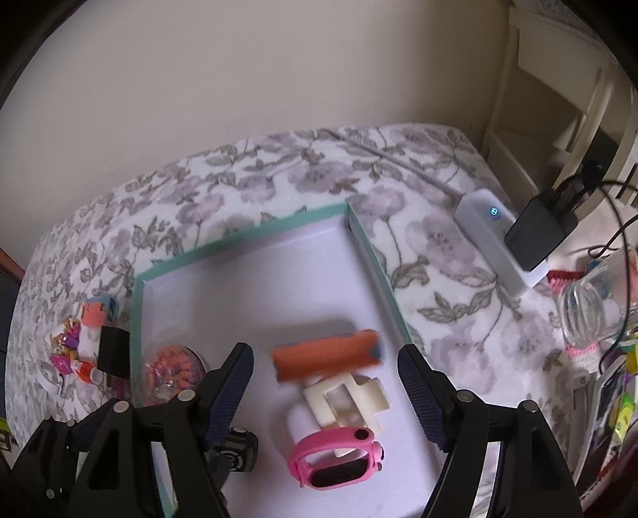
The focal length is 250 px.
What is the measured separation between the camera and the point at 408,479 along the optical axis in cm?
13.1

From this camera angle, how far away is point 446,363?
0.564ft

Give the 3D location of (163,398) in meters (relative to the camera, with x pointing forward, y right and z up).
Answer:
(0.153, -0.131, -0.096)

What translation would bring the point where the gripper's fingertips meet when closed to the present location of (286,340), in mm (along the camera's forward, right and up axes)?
(62, -31, -12)

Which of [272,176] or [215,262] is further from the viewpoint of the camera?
[272,176]

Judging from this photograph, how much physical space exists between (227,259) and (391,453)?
0.738ft

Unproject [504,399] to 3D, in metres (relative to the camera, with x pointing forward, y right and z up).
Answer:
(0.148, 0.153, -0.101)

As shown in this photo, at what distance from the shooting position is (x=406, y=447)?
0.143 m

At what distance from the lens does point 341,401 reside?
144 mm

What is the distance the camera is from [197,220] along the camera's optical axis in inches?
10.56

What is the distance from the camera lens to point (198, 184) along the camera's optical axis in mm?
304

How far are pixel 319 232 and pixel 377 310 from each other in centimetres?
9.5

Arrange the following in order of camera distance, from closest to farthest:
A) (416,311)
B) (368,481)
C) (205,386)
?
(205,386)
(368,481)
(416,311)

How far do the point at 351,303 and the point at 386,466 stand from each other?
0.136 m

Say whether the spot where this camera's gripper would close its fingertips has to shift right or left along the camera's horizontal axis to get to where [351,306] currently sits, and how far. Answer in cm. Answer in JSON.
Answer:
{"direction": "right", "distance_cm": 2.2}

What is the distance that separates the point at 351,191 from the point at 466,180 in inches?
6.23

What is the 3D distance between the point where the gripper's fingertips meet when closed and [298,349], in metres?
0.041

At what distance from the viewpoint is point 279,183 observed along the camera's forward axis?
280 millimetres

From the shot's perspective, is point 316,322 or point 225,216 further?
point 225,216

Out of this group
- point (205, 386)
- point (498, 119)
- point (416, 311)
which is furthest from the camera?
point (498, 119)

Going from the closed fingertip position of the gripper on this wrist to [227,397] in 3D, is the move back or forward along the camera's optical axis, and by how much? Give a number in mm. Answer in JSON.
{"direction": "back", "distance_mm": 46}

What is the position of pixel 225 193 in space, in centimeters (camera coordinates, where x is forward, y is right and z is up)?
(28.4, -12.6, 11.3)

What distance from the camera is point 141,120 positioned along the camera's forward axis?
278 mm

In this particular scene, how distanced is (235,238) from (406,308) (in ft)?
0.537

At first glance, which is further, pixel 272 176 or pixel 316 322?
pixel 272 176

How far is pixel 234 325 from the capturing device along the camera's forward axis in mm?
201

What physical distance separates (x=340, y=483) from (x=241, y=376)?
0.104 m
